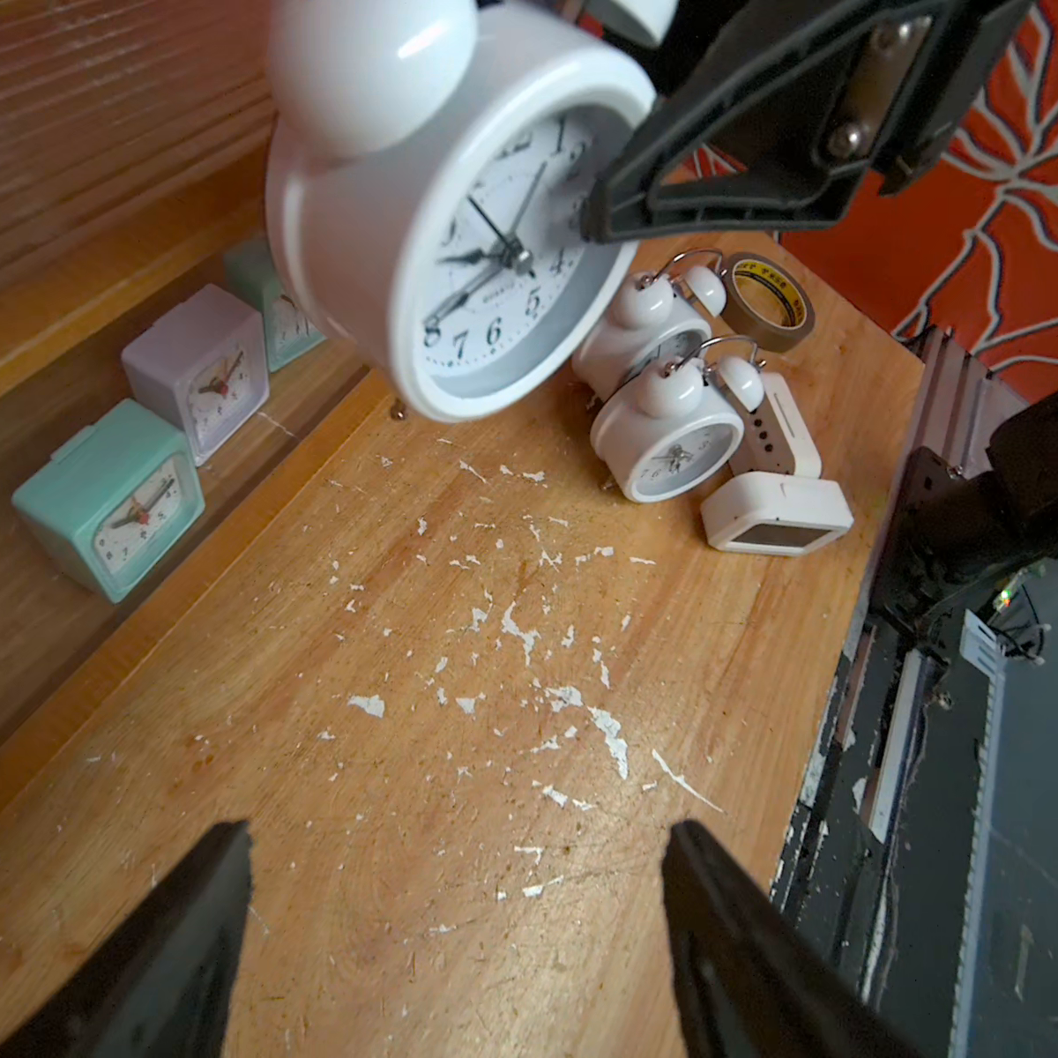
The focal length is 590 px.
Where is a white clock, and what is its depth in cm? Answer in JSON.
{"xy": [472, 310], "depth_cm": 15.0}
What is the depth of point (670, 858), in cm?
9.6
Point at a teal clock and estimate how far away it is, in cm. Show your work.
Position in the image: (114, 501)
Edge pixels: (65, 443), (169, 547)
Apparent size = √((169 − 65)² + (547 − 443)²) = 147 px
True size ≈ 6.1 cm
Depth = focal length × true size ÷ apparent size = 590 × 6.1 ÷ 147 = 24.5 cm
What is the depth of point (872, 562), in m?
0.465
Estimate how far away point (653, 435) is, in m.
0.346
